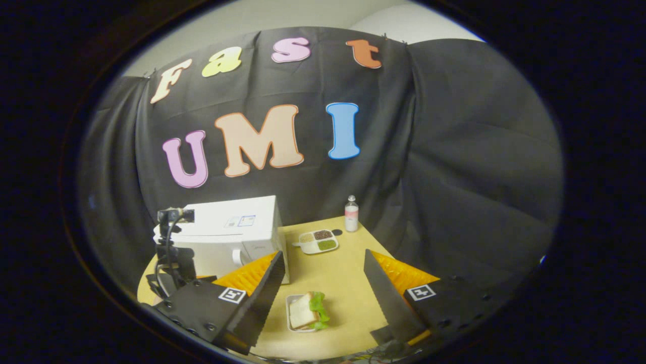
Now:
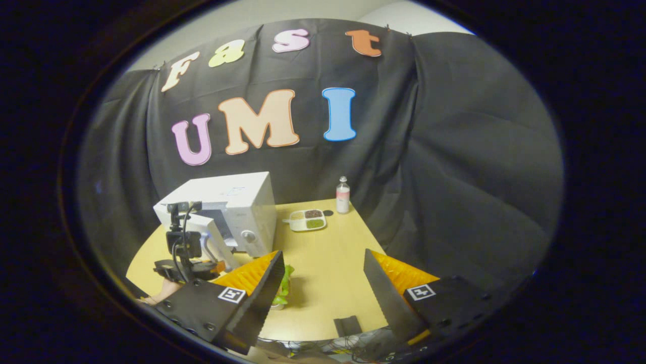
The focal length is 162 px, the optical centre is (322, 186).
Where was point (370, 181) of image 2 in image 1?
[374, 197]
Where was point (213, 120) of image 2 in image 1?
[209, 138]
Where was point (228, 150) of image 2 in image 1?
[227, 172]
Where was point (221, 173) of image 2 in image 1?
[221, 197]
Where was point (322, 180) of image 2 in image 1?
[328, 199]
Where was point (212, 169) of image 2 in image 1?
[210, 192]
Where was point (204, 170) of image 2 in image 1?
[200, 193]
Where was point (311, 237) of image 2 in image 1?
[325, 259]
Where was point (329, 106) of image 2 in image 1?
[333, 123]
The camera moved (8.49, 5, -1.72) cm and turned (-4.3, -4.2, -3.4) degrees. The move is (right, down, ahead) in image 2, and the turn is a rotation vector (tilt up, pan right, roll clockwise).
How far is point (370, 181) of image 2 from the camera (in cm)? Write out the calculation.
In image 1: (374, 197)
Lens distortion: small
Corrected for the turn = (374, 197) rotated by (4.3, 4.2, 3.4) degrees = (387, 188)
Shift in x = 387 − 370 = 17 px
Pixels from centre = 387 − 322 = 65 px
Depth = (focal length × move right − pixels from centre × move ahead) / shift = (162 × 8.49 − 65 × (-1.72)) / 17 = (1375.38 − (-111.8)) / 17 = 1487.18 / 17 = 87.5 cm
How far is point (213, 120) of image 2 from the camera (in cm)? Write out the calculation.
In image 1: (209, 138)
Lens distortion: too large to triangulate
Depth by eye ≈ 58.7 cm
